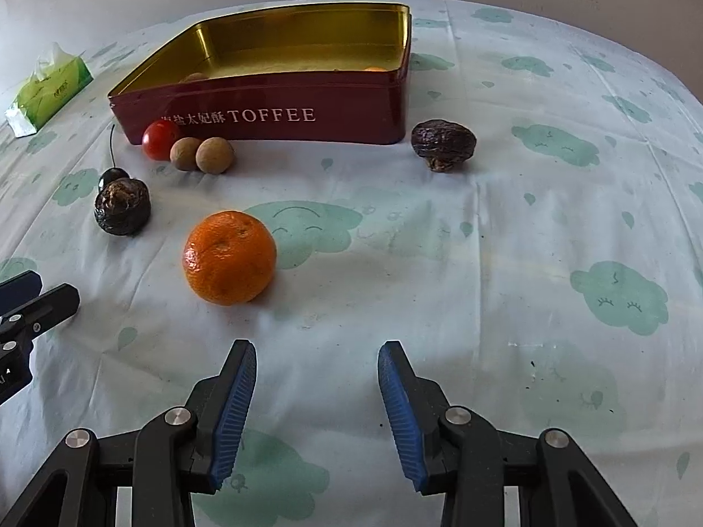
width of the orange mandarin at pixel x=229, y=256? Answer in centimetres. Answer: approximately 4.1 centimetres
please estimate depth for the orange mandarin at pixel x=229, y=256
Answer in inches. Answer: approximately 5.5 inches
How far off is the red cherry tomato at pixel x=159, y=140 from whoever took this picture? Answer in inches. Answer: approximately 8.6 inches
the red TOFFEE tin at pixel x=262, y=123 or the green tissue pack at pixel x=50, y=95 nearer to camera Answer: the red TOFFEE tin
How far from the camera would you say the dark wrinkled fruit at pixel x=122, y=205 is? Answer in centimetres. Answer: approximately 18.2 centimetres
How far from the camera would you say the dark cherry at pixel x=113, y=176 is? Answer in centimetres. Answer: approximately 20.4 centimetres
